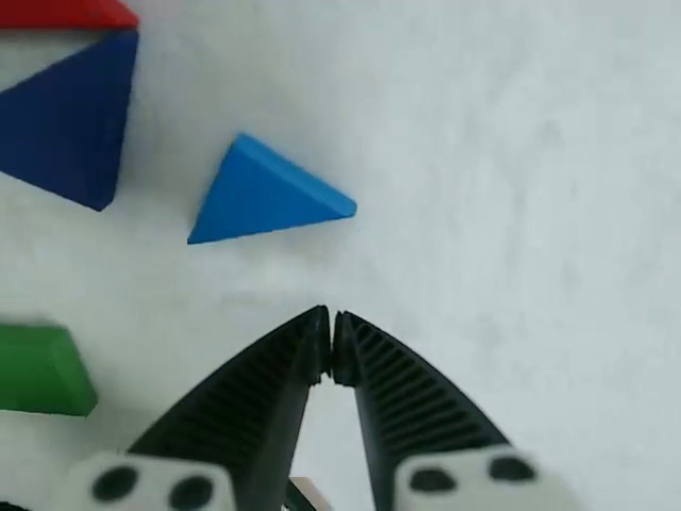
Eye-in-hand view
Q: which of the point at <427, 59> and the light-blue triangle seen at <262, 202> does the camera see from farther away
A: The light-blue triangle seen at <262, 202>.
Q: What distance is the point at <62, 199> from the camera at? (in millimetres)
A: About 140 mm.
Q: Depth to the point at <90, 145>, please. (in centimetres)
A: About 12.5 cm.
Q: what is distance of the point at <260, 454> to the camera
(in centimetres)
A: About 8.4 cm.
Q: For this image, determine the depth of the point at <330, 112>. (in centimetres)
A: About 11.7 cm.
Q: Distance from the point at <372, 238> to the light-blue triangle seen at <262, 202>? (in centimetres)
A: About 3.2 cm.
